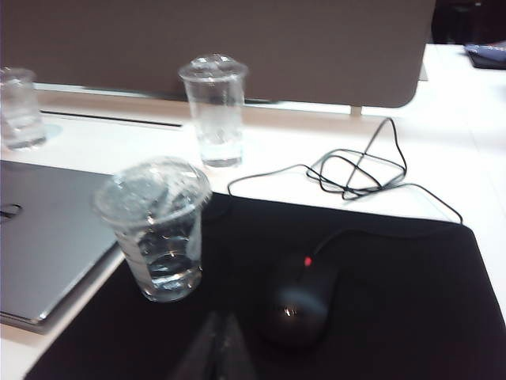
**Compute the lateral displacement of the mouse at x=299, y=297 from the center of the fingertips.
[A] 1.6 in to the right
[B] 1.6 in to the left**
A

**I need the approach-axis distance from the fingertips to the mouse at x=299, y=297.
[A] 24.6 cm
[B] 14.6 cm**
B

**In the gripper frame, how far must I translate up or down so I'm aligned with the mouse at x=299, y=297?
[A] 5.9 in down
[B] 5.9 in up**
A

